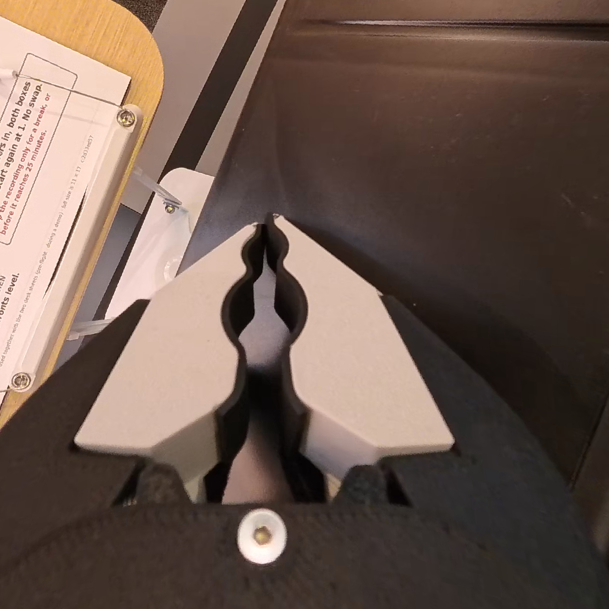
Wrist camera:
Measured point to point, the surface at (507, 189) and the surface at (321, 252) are 59 millimeters apart.
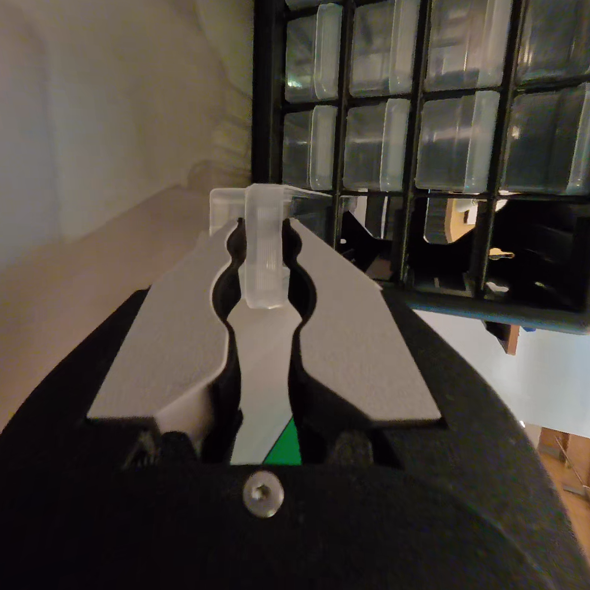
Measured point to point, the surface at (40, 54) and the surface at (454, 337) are 4984 millimeters apart.
